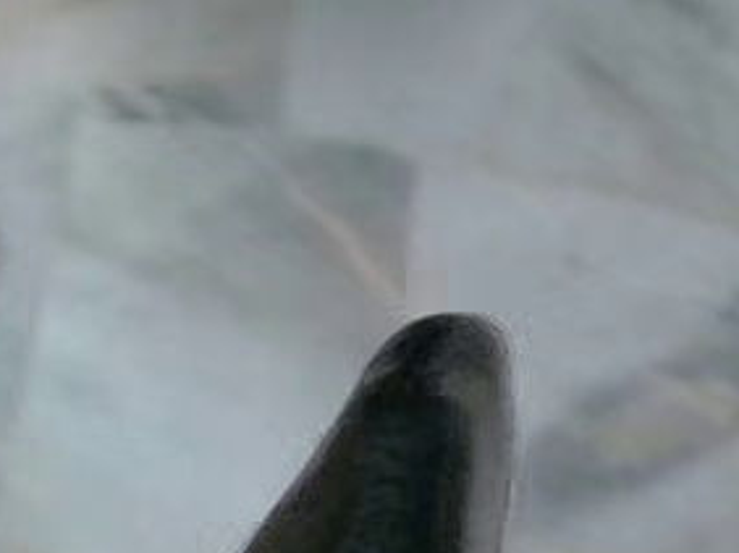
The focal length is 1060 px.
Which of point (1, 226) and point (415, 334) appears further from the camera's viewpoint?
point (1, 226)

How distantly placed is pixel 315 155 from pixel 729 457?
0.404m

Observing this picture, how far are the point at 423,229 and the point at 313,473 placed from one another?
74.9 cm

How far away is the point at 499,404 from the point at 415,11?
0.833m

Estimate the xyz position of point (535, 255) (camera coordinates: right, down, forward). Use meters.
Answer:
(0.121, -0.016, 0.772)

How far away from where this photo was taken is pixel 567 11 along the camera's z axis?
83.8 cm

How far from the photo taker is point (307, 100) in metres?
0.886

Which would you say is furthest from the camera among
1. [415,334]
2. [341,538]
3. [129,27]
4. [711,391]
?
[129,27]

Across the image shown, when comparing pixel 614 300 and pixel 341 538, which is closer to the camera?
pixel 341 538

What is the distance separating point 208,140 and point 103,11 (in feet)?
0.572

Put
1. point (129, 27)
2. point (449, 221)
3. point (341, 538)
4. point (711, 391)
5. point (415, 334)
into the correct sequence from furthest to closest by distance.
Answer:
point (129, 27)
point (449, 221)
point (711, 391)
point (415, 334)
point (341, 538)

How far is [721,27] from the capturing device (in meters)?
0.791

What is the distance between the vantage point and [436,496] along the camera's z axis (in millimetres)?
64

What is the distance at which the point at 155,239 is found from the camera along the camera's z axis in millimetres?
895

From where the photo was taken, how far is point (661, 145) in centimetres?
77.0

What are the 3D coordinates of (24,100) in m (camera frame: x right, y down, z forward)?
(-0.292, -0.148, 0.991)

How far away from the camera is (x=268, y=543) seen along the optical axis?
6.4cm

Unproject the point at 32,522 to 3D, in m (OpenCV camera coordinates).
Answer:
(-0.258, 0.192, 0.855)

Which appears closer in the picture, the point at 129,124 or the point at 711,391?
the point at 711,391

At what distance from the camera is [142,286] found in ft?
2.903

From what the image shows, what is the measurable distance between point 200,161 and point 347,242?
152mm

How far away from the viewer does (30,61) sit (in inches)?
39.50

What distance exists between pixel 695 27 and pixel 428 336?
0.781m
